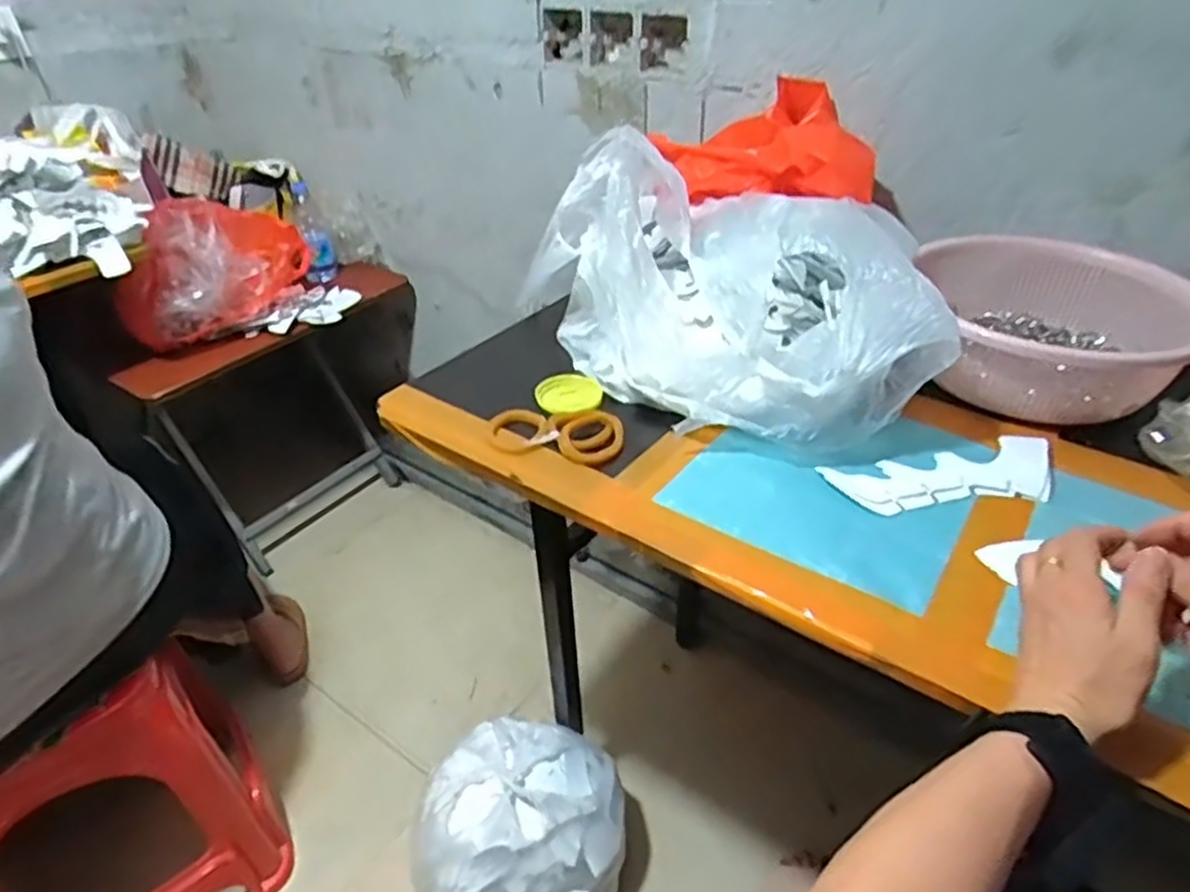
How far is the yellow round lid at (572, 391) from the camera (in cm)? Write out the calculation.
Edges: (534, 396), (602, 390)
Real span: about 7.2 cm
Span in pixels = sqrt((602 - 534)^2 + (396 - 390)^2) = 68 px
Focal length: about 740 px
Distance from the camera = focal length * real span / span in pixels = 740 * 7.2 / 68 = 78.4 cm
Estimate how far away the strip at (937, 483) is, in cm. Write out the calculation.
Edges: (816, 471), (1050, 450)
Real span: about 20.1 cm
Span in pixels = sqrt((1050 - 816)^2 + (471 - 450)^2) = 235 px
Distance from the camera = focal length * real span / span in pixels = 740 * 20.1 / 235 = 63.3 cm
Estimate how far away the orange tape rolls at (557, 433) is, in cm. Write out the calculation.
Edges: (490, 434), (624, 435)
Real span: about 12.9 cm
Span in pixels = sqrt((624 - 490)^2 + (435 - 434)^2) = 134 px
Distance from the camera = focal length * real span / span in pixels = 740 * 12.9 / 134 = 71.2 cm
